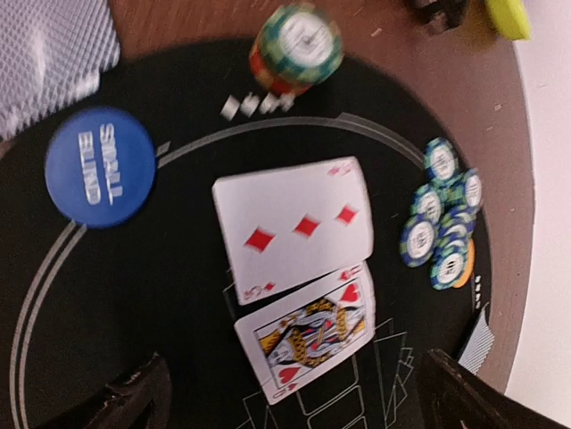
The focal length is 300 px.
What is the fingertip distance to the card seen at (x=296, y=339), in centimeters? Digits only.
6.8
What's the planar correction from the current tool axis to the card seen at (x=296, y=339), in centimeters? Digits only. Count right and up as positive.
(0.2, -4.1)
